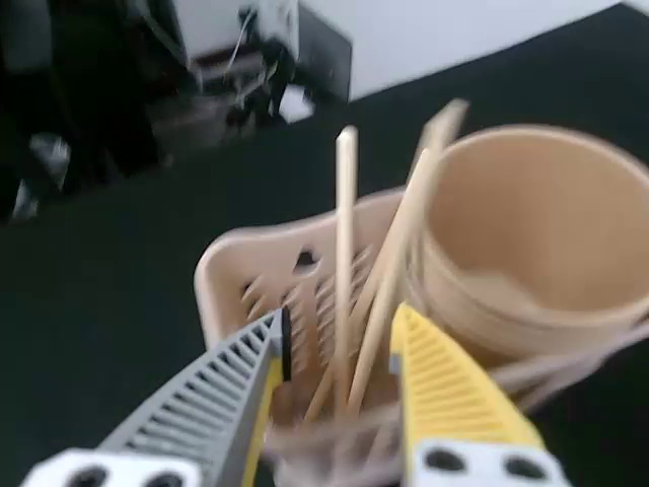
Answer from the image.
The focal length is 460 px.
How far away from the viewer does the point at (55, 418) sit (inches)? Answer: 11.2 inches
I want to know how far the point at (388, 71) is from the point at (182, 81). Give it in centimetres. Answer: 99.9 centimetres
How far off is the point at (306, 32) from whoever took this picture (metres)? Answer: 1.438 metres
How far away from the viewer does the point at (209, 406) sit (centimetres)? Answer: 8.8 centimetres
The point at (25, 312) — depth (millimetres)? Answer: 332 millimetres
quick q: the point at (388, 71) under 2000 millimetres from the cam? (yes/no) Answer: yes
